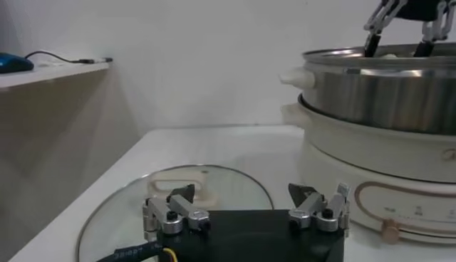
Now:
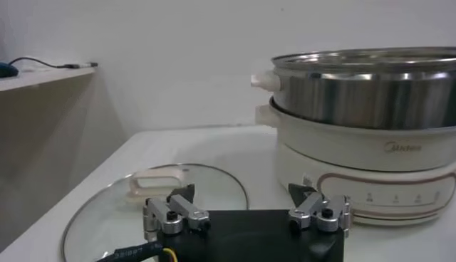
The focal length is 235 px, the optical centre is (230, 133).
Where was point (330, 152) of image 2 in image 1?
[372, 157]
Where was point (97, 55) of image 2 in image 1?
[110, 50]
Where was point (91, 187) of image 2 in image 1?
[106, 187]
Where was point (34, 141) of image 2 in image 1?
[48, 137]
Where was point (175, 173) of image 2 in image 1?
[195, 175]
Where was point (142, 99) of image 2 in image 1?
[156, 95]
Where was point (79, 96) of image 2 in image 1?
[93, 92]
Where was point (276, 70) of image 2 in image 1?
[306, 65]
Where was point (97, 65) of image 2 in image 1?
[112, 60]
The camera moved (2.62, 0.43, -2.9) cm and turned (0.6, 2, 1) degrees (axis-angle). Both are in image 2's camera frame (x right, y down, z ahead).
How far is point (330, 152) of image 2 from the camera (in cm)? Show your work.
Match in image 1: (372, 157)
Lens distortion: small
With the camera's turn undone = (372, 157) rotated by (-0.6, -2, -1) degrees = (362, 157)
Shift in x = 362 − 330 = 32 px
Pixels from centre = 362 − 230 = 132 px
Depth = (focal length × move right − pixels from centre × move ahead) / shift = (235 × 2.62 − 132 × (-2.9)) / 32 = (615.7 − (-382.8)) / 32 = 998.5 / 32 = 31.2 cm
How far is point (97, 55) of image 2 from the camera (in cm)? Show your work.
Match in image 1: (110, 50)
Lens distortion: small
With the camera's turn undone = (110, 50) rotated by (-0.6, -2, -1) degrees = (98, 53)
Shift in y = 53 − 55 = -2 px, too small to triangulate
Depth ≈ 67.9 cm
